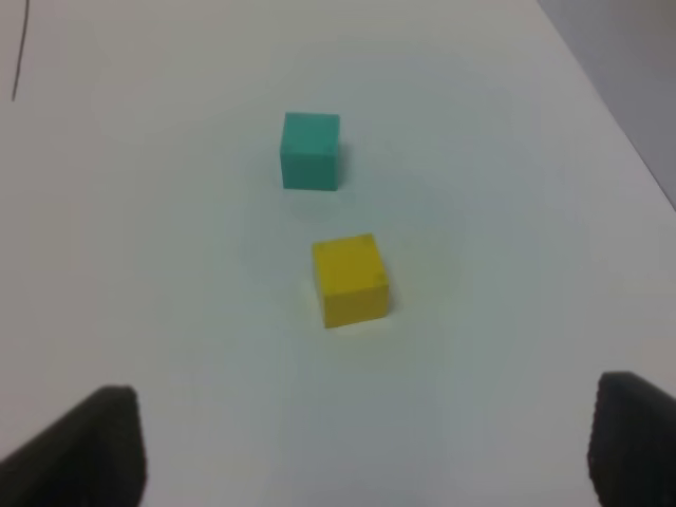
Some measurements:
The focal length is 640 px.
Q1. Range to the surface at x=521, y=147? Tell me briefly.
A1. About 21.0in.

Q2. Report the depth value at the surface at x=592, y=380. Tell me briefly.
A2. I'd estimate 15.6in.

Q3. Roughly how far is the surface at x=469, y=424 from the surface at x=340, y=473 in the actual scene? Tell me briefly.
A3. Close to 3.2in.

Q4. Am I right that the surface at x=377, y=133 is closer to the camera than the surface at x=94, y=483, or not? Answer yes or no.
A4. No

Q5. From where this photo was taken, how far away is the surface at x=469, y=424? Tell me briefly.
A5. Maybe 14.9in.

